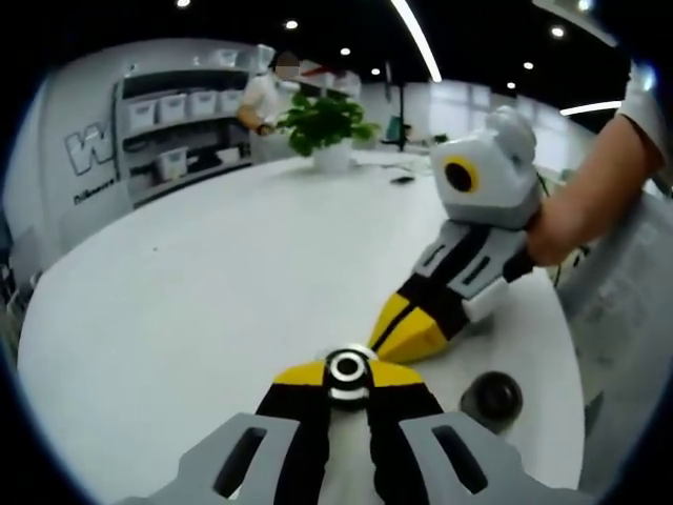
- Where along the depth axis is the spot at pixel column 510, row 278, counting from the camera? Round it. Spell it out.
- eleven centimetres
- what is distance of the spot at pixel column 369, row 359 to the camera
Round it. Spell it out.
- thirteen centimetres
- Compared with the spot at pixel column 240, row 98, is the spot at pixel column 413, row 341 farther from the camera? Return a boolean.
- false
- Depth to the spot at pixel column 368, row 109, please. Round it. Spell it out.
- four hundred twenty-one centimetres
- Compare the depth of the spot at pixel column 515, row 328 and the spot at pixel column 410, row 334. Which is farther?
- the spot at pixel column 515, row 328
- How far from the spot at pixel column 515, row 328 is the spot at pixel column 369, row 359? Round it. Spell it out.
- fifteen centimetres
